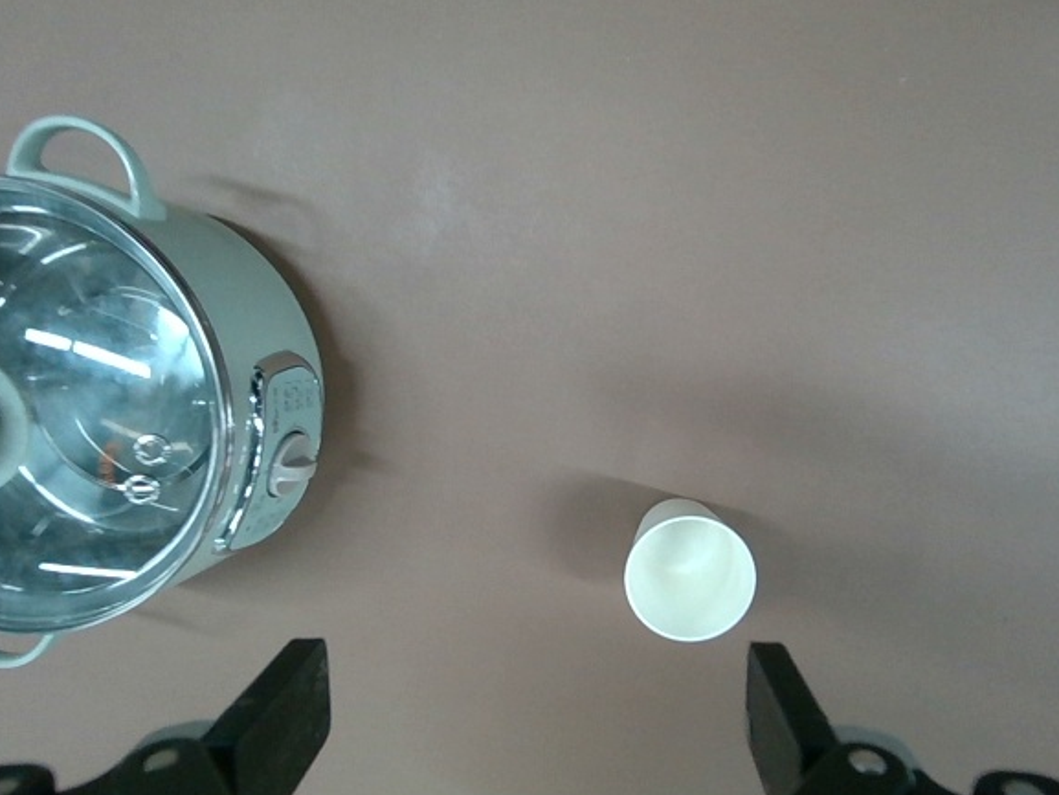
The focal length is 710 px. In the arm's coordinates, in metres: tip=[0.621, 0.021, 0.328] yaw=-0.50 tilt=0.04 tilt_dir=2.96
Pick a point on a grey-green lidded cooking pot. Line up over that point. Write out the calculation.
Grey-green lidded cooking pot: pixel (138, 384)
Going straight down, the gripper lands at: (587, 452)
Error right in the image ≈ -0.277 m
Error up in the image ≈ 0.056 m
Image right, in the arm's axes = (cos(yaw), sin(yaw)) = (cos(-0.50), sin(-0.50)) = (0.878, -0.479)
Image up, in the arm's axes = (-sin(yaw), cos(yaw)) = (0.479, 0.878)
Move = error right × image right + error up × image up = -0.277 × (0.878, -0.479) + 0.056 × (0.479, 0.878) = (-0.216, 0.182) m
New position = tip + move = (0.621, 0.021) + (-0.216, 0.182) = (0.405, 0.203) m
Distance to move = √((-0.216)² + 0.182²) = 0.282 m
Lined up before moving (within 0.02 m)? 0.282 ≥ 0.02, so no
